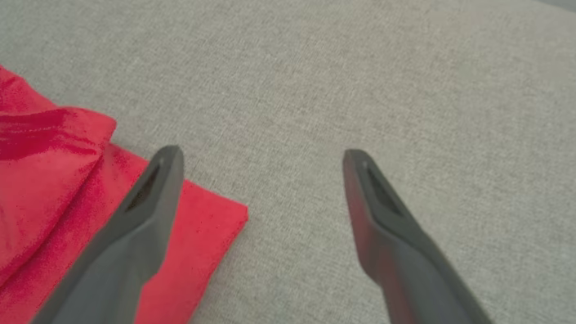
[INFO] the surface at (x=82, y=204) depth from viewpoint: 0.221 m.
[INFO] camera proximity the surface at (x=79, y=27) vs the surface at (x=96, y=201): The surface at (x=96, y=201).
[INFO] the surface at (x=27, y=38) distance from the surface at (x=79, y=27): 0.042 m.
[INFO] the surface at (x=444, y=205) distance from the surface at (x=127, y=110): 0.216 m.
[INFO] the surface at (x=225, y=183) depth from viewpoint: 0.254 m.
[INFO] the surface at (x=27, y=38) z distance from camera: 0.287 m.
